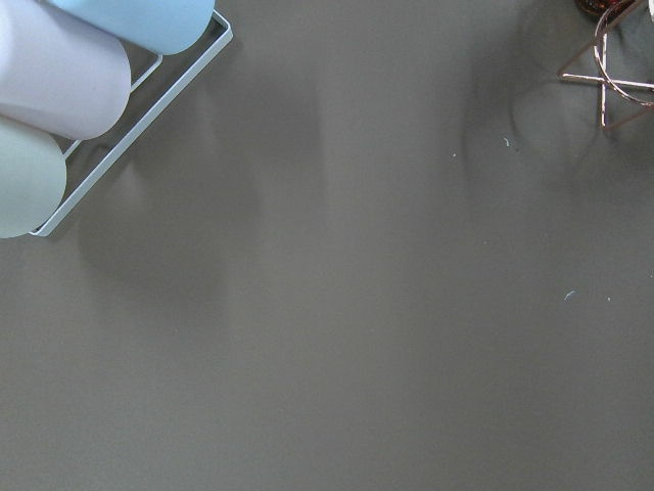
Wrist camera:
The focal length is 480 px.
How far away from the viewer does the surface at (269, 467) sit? 0.372 metres
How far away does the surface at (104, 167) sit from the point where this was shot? 0.379 metres
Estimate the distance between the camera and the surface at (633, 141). 0.406 metres
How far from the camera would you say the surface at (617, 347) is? 0.391 metres
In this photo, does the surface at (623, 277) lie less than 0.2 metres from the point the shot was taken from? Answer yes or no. no
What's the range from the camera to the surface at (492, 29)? 0.408 metres
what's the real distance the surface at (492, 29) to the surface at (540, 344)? 0.269 metres
